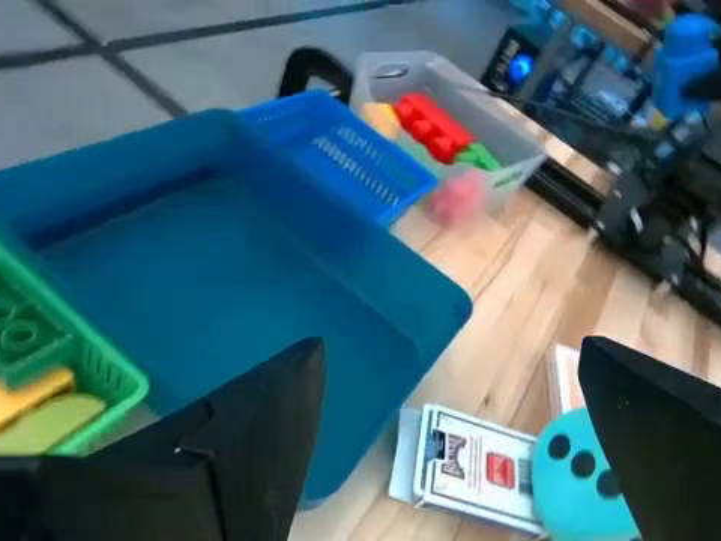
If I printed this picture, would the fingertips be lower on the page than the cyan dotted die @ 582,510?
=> No.
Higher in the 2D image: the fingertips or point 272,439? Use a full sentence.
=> In the 2D image, the fingertips appear higher than point 272,439.
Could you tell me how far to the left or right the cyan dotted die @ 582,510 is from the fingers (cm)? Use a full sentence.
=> To line the gripper up with the cyan dotted die @ 582,510, it needs to move 8.7 cm to the right.
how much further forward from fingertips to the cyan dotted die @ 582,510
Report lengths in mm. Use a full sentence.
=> Measured along the approach axis, the fingertips are short of the cyan dotted die @ 582,510 by 123 mm.
